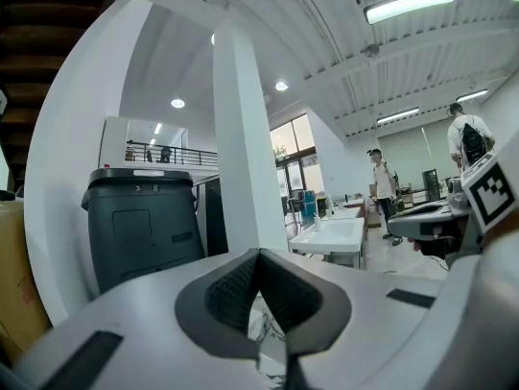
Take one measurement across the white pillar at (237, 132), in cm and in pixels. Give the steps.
Physical size ≈ 29.7 cm
Edge pixels: (216, 136), (268, 128)
Apparent size = √((268 − 216)² + (136 − 128)²) = 53 px
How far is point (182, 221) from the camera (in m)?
0.673
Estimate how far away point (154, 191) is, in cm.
59.7
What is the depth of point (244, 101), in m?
0.695
